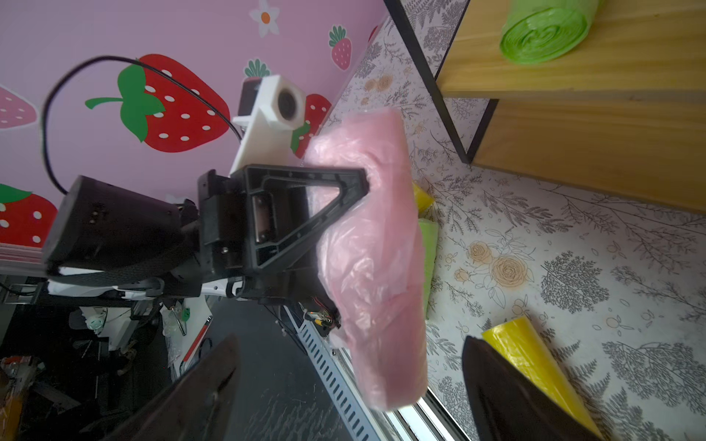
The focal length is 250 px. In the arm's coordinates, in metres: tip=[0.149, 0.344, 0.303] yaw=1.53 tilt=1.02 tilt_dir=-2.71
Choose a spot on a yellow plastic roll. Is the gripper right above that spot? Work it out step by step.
Yellow plastic roll: at (513, 337)
Going straight down, the gripper lands at: (487, 337)
Gap right in the picture ≈ 0.032 m
Gap up in the picture ≈ 0.001 m
Picture right, in the arm's axes = (cos(yaw), sin(yaw)) = (cos(1.53), sin(1.53)) = (0.041, 0.999)
Picture up, in the arm's axes = (-sin(yaw), cos(yaw)) = (-0.999, 0.041)
Move = gap right · picture right + gap up · picture up = 0.032 · (0.041, 0.999) + 0.001 · (-0.999, 0.041) = (0.000, 0.032) m
Target = tip + move = (0.149, 0.344) + (0.000, 0.032) = (0.149, 0.376) m
Length of the move = √(0.000² + 0.032²) = 0.032 m
Lined up (within 0.02 m)? 0.032 ≥ 0.02, so no
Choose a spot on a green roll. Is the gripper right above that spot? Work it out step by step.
Green roll: at (545, 26)
Going straight down, the gripper lands at: (487, 337)
Gap right in the picture ≈ 0.106 m
Gap up in the picture ≈ 0.189 m
Picture right, in the arm's axes = (cos(yaw), sin(yaw)) = (cos(1.53), sin(1.53)) = (0.041, 0.999)
Picture up, in the arm's axes = (-sin(yaw), cos(yaw)) = (-0.999, 0.041)
Move = gap right · picture right + gap up · picture up = 0.106 · (0.041, 0.999) + 0.189 · (-0.999, 0.041) = (-0.184, 0.114) m
Target = tip + move = (0.149, 0.344) + (-0.184, 0.114) = (-0.035, 0.458) m
Length of the move = √((-0.184)² + 0.114²) = 0.216 m
Lined up (within 0.02 m)? 0.216 ≥ 0.02, so no
